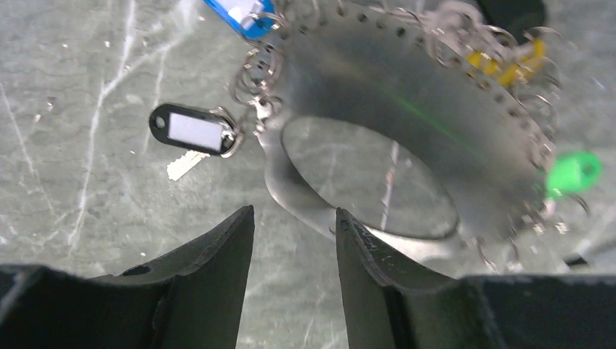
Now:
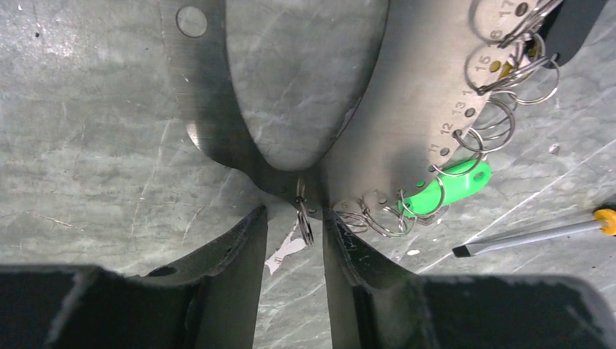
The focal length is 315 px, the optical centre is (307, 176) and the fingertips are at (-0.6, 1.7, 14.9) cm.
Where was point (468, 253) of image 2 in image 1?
[583, 260]
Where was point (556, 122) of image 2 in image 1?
[609, 99]
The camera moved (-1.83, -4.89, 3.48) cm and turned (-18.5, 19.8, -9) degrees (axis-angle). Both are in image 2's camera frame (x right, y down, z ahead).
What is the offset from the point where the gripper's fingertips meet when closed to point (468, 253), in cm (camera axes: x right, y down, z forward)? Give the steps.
In image 1: (583, 260)
Lens distortion: small
With the camera's turn undone = (583, 260) rotated by (18.5, -19.8, 9) degrees = (419, 175)
Shift in y = 175 − 253 = -78 px
Pixels from centre = 175 − 176 = -1 px
Depth = (focal length × move down − pixels from centre × move ahead) ÷ shift = (315 × (-4.89) − (-1) × 3.48) ÷ (-78) = (-1540.35 − (-3.48)) ÷ (-78) = -1536.87 ÷ (-78) = 19.7 cm
Right of the camera ≈ 10.2 cm
Down from the camera ≈ 4.9 cm
From the fingertips = (right, down, depth) − fingertips = (10.2, 4.9, 19.7) − (-0.6, 1.7, 14.9) = (10.8, 3.2, 4.8) cm
If I closed now, would that point be between the fingertips? no
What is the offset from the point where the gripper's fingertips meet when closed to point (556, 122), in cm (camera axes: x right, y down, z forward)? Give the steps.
In image 1: (609, 99)
Lens distortion: small
With the camera's turn undone = (609, 99) rotated by (18.5, -19.8, 9) degrees = (479, 48)
Shift in x = 479 − 556 = -77 px
Pixels from centre = 479 − 307 = 172 px
Depth = (focal length × move right − pixels from centre × move ahead) ÷ shift = (315 × (-1.83) − 172 × 3.48) ÷ (-77) = (-576.45 − 598.56) ÷ (-77) = -1175.01 ÷ (-77) = 15.3 cm
Right of the camera ≈ 12.3 cm
Down from the camera ≈ -2.7 cm
From the fingertips = (right, down, depth) − fingertips = (12.3, -2.7, 15.3) − (-0.6, 1.7, 14.9) = (12.9, -4.4, 0.4) cm
If I closed now, would that point be between the fingertips? no
